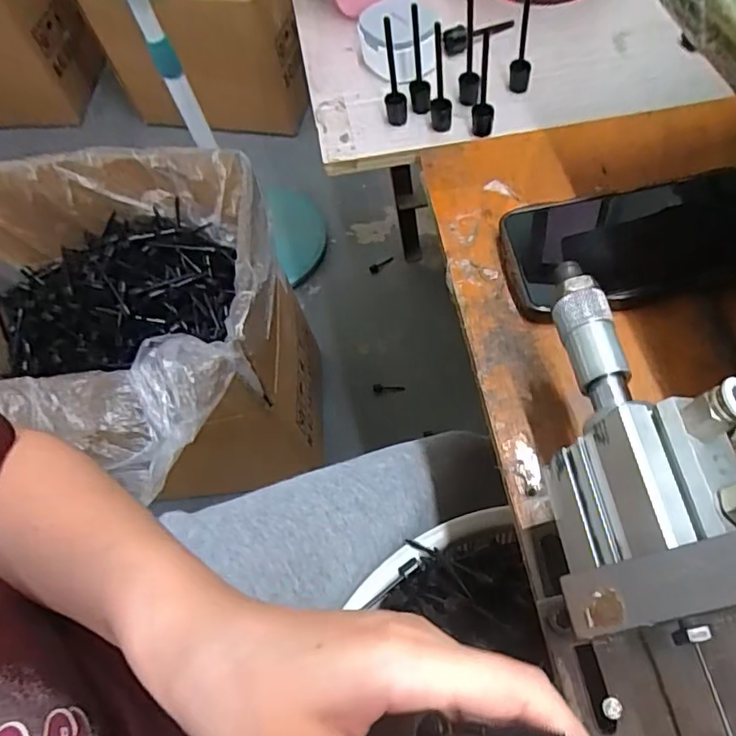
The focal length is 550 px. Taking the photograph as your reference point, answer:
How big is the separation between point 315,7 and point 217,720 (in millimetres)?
522

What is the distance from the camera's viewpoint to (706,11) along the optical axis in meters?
0.227

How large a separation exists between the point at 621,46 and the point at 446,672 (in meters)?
0.479

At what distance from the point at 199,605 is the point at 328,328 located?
107.9 cm

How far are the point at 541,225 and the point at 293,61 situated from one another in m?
1.215

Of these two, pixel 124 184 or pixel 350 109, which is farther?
pixel 124 184

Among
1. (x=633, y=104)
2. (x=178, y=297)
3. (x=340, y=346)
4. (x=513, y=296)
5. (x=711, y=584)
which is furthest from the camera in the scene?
(x=340, y=346)

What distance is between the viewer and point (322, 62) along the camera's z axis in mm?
464

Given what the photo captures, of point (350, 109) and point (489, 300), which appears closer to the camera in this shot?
point (489, 300)

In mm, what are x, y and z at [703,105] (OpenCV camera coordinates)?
(238, -180, 380)

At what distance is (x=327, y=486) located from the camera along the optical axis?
0.462 m

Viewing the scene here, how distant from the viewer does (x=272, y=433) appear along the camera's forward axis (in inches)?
34.38

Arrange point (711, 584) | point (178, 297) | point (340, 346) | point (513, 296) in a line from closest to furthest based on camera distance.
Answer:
point (711, 584), point (513, 296), point (178, 297), point (340, 346)

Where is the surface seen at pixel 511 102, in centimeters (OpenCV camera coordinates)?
(11.0, -18.5, 41.8)

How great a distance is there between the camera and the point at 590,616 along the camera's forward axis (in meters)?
0.144

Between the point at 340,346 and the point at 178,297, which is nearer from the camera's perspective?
the point at 178,297

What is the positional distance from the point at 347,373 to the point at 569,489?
3.270 feet

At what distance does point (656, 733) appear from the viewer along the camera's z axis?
0.561 ft

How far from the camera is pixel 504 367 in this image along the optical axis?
0.301m

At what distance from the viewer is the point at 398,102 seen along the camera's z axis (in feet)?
1.332

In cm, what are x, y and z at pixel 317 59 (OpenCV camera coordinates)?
(-2.9, -22.2, 46.7)

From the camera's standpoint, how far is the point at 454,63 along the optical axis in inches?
17.65

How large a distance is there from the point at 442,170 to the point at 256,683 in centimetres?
32.9
